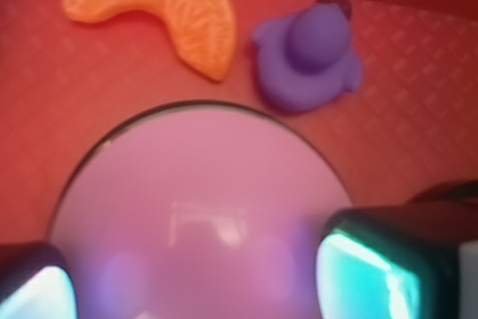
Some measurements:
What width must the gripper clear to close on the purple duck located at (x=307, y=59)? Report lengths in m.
0.027 m

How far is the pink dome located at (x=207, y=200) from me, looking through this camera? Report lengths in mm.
75 mm

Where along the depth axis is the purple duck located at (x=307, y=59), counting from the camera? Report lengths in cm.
9.3 cm

